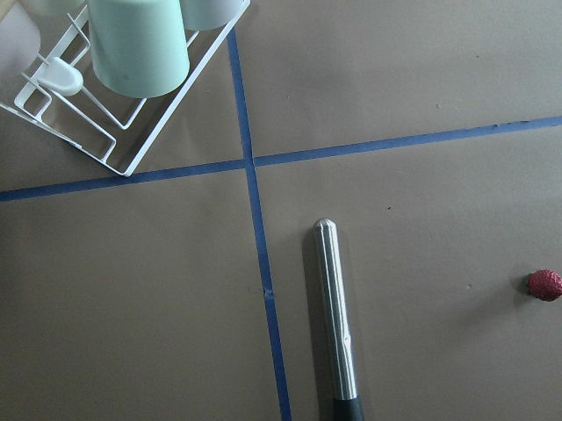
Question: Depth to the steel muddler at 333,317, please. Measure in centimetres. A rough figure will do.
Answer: 39 cm.

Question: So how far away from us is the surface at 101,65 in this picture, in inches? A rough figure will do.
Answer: 12 in.

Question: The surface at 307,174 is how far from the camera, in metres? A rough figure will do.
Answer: 0.42 m.

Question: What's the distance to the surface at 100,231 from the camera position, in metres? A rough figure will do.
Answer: 0.40 m.

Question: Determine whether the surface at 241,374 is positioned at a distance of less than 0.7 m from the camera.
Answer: Yes.

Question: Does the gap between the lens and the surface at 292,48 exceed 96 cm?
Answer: No.

